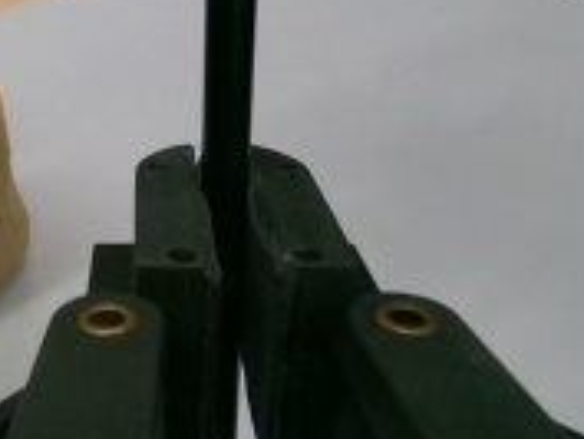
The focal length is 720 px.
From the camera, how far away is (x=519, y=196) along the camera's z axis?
1.194ft

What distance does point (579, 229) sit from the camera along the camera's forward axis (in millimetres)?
353

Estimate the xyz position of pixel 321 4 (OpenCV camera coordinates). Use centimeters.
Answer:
(1.8, -14.0, 47.3)

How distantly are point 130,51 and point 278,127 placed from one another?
0.108 m

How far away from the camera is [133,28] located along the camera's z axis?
432 mm

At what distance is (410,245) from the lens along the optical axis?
0.332m

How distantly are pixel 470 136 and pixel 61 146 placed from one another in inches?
8.27

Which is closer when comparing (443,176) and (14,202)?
(14,202)

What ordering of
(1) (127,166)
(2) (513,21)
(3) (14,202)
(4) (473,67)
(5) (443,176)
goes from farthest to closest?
(2) (513,21) > (4) (473,67) > (5) (443,176) > (1) (127,166) > (3) (14,202)

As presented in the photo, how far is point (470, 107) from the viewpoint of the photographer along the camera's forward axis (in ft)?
1.348

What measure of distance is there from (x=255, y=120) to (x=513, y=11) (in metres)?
0.209

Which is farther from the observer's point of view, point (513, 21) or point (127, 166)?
point (513, 21)

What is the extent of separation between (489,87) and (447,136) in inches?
2.24

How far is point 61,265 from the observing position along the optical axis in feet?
0.975

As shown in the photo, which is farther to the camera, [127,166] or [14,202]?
[127,166]

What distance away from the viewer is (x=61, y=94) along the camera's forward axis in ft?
1.241

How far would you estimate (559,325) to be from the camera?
31.2cm

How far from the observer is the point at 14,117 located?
360 mm

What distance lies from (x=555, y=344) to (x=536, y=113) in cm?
15.2

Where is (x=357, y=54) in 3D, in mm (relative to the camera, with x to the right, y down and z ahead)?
(37, -99, 437)

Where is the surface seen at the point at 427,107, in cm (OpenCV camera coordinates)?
(7.0, -6.1, 40.7)

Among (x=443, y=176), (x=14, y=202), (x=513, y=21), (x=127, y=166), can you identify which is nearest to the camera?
(x=14, y=202)

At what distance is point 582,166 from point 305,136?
0.134 meters
